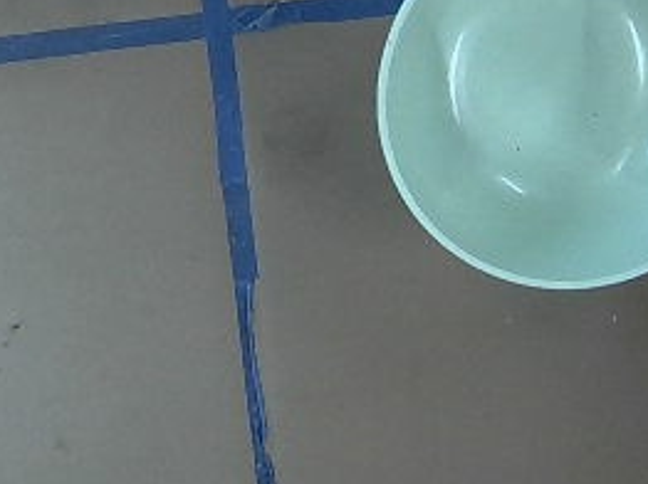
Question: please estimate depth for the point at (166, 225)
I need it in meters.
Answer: about 0.454 meters

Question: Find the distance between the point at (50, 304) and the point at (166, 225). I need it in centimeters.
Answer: about 5.7 centimeters

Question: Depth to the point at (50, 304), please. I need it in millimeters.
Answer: about 459 millimeters

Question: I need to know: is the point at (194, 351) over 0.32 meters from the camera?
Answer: yep

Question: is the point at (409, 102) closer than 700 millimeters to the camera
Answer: yep

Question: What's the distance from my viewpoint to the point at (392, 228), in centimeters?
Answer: about 46.1 centimeters

